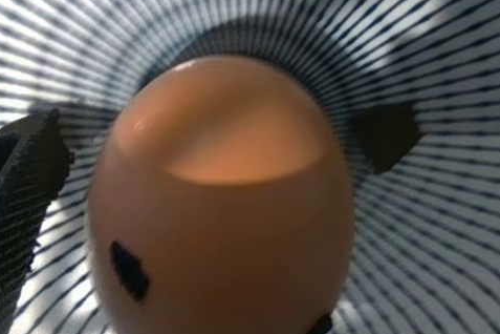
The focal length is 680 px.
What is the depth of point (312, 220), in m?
0.101
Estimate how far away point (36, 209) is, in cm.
11.1
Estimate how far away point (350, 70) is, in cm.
12.5
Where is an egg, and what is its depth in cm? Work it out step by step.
Pixel: (221, 225)
Opposite edges: (87, 224), (354, 224)
Apparent size = 354 - 87 = 267 px
True size ≈ 4.1 cm
Distance = focal length × true size / apparent size = 680 × 4.1 / 267 = 10.4 cm
